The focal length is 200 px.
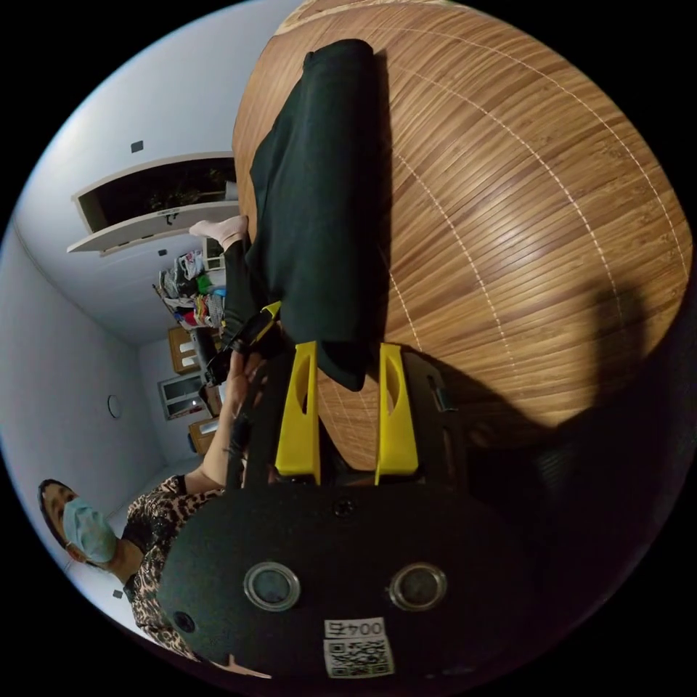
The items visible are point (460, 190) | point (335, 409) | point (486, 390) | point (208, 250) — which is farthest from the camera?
point (208, 250)

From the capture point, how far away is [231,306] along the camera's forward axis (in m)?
0.569

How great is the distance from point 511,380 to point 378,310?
0.150 meters

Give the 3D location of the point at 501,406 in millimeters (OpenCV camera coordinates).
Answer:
(124, 43, 136)

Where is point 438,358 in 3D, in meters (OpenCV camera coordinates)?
(0.080, 0.004, 0.176)

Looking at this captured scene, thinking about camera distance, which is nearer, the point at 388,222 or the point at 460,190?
the point at 460,190

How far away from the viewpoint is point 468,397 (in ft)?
0.527

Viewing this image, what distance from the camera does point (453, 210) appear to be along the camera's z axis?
11.9cm

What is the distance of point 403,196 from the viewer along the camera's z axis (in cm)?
14.8

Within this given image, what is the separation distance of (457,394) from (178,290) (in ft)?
12.402

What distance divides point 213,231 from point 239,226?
0.434ft

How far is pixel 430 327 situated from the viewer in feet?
0.571

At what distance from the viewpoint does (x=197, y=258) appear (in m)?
2.332

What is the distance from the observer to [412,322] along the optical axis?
18.9 cm

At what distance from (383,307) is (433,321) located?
0.062 metres

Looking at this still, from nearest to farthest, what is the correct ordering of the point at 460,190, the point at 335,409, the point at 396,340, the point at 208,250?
the point at 460,190, the point at 396,340, the point at 335,409, the point at 208,250

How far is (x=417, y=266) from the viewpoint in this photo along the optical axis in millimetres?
164

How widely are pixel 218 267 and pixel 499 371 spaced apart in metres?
3.503

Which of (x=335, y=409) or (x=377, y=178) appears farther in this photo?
(x=335, y=409)

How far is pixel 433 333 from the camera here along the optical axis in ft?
0.566

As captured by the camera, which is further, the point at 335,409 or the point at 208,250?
the point at 208,250

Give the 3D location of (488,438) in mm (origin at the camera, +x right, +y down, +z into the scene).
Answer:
(128, 78, 153)

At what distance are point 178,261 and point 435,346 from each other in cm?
380.6
